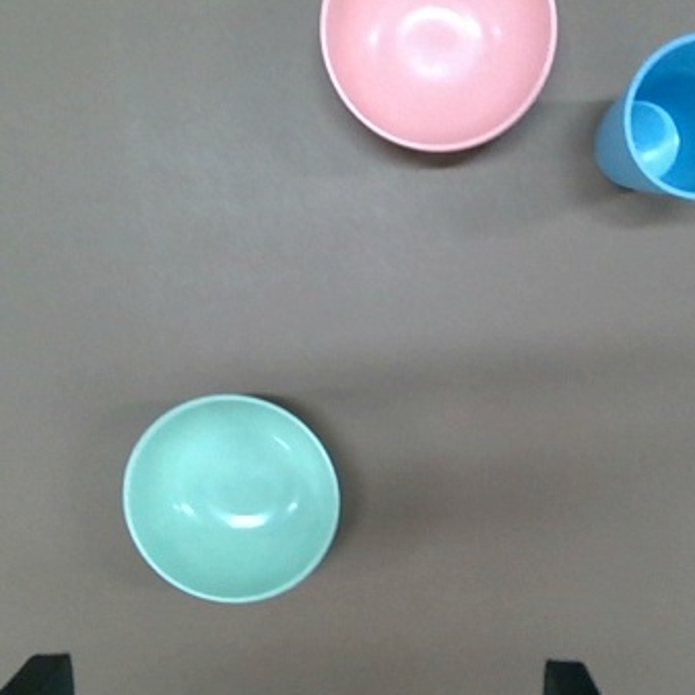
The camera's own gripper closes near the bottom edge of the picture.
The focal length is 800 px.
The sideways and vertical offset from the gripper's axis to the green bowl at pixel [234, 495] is 8 centimeters left and 6 centimeters down.
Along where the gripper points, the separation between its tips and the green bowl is 38 centimeters.
